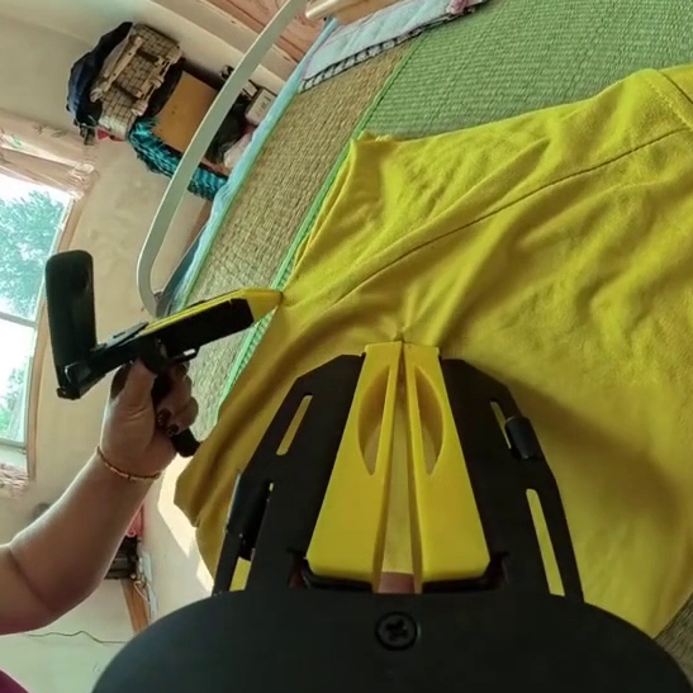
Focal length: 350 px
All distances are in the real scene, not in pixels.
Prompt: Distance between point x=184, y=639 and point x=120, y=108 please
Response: 80.6 in

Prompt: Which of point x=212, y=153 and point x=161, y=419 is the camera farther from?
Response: point x=212, y=153

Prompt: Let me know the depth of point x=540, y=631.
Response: 1.5 in

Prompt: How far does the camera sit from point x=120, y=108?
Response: 51.2 in

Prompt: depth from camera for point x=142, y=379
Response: 9.1 in

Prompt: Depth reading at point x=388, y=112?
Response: 12.1 in

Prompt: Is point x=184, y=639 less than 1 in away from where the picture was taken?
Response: no

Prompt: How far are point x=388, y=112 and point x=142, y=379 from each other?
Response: 12.7 in

